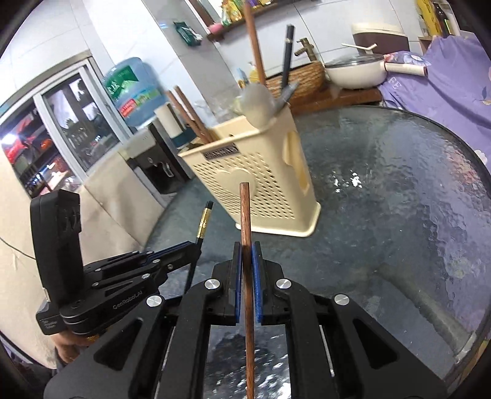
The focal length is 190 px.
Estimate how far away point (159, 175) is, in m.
1.059
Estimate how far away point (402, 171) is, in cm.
22.3
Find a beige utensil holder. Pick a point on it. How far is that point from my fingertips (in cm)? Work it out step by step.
Where the fingertips would meet: pixel (246, 250), depth: about 12.9 cm
Beige utensil holder: pixel (268, 158), depth: about 17.0 cm
Forward = object depth - fingertip depth = 17.0 - 12.9 = 4.1 cm
Right of the fingertips: about 2.0 cm
Down from the fingertips: about -7.3 cm
Straight-line distance = sqrt(forward^2 + right^2 + down^2) = sqrt(4.1^2 + 2.0^2 + (-7.3)^2) = 8.6 cm
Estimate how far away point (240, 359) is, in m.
0.149
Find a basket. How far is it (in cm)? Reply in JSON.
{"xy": [311, 75], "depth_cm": 63.2}
